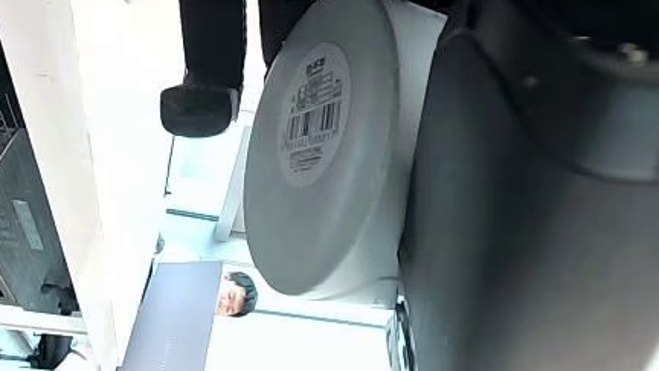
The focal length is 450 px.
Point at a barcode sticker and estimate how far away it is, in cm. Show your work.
Location: (316, 104)
Endpoints: (303, 185), (325, 43)
Apparent span = √((325 - 303)² + (185 - 43)²) = 144 px
Physical span ≈ 3.0 cm
Distance = focal length · physical span / apparent span = 450 · 3.0 / 144 = 9.4 cm
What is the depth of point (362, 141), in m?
0.077
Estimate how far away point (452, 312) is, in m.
0.062
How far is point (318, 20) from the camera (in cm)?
10.1
